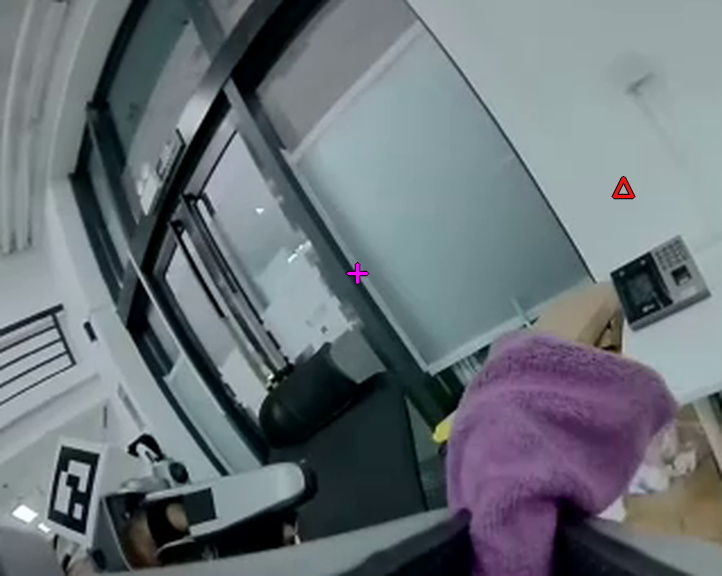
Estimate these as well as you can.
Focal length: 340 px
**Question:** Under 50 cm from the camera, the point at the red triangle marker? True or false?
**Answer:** False

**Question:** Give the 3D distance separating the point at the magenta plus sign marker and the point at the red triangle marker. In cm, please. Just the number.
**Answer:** 120.0

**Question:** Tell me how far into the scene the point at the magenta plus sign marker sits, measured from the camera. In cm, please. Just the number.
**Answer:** 168.1

